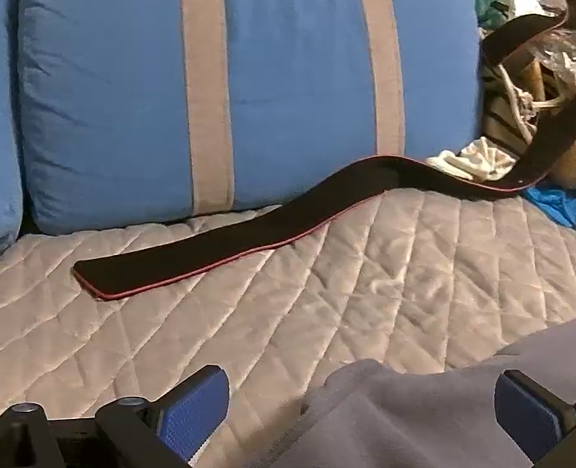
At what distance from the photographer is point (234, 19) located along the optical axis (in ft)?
1.544

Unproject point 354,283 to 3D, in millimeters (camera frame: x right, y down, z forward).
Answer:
(58, 43, 425)

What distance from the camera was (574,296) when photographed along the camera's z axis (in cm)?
40.1

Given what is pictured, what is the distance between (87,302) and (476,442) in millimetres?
311

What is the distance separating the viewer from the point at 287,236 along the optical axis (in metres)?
0.473

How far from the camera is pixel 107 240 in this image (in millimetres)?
452

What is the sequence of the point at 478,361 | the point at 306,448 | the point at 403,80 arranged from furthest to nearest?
the point at 403,80, the point at 478,361, the point at 306,448

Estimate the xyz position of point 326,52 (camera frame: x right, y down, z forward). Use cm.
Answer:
(3.8, -20.3, 51.7)

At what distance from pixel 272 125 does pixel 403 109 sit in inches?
6.77

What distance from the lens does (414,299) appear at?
39.9 centimetres

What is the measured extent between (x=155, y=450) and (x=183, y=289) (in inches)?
13.24

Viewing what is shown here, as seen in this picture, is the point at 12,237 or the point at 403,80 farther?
the point at 403,80

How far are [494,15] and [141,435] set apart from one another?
2.443ft

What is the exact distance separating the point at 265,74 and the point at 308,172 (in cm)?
11.8

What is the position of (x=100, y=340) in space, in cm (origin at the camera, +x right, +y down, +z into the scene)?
(-14.4, 7.7, 34.3)

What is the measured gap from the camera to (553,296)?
0.398m

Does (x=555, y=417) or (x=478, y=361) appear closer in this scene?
(x=555, y=417)

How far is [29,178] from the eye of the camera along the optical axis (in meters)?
0.442

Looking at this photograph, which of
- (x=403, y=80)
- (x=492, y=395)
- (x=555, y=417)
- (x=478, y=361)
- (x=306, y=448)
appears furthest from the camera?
(x=403, y=80)

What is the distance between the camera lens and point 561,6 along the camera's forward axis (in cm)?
64.0

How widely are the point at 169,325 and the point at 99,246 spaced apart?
13.0 centimetres

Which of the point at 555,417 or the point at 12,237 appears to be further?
the point at 12,237

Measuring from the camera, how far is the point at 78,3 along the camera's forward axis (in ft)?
1.341
